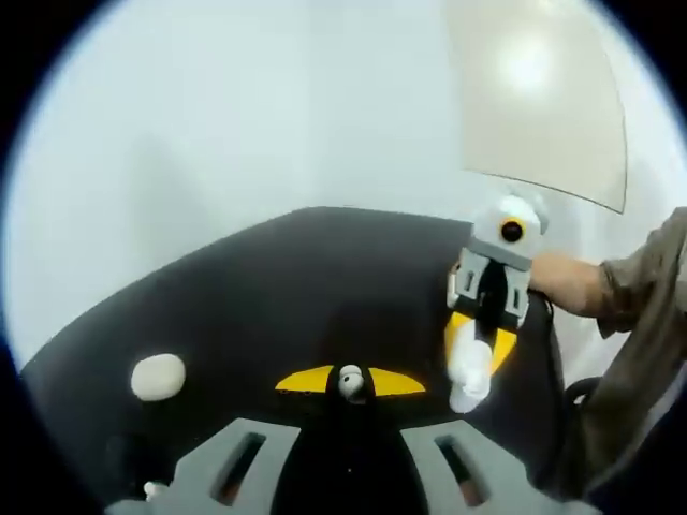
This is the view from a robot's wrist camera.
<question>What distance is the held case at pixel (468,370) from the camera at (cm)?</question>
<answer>Roughly 12.6 centimeters</answer>
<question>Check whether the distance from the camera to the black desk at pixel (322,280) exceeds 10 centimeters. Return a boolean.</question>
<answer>True</answer>
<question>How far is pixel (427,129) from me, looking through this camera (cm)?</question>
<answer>Roughly 53.8 centimeters</answer>
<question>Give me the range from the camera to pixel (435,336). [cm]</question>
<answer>Roughly 20.6 centimeters</answer>
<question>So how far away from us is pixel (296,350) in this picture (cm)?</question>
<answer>Roughly 19.7 centimeters</answer>
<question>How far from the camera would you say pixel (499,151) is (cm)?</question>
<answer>Roughly 46.7 centimeters</answer>
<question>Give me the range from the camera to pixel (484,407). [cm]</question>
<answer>Roughly 12.6 centimeters</answer>
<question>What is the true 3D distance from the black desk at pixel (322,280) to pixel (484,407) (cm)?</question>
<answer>Roughly 25.4 centimeters</answer>
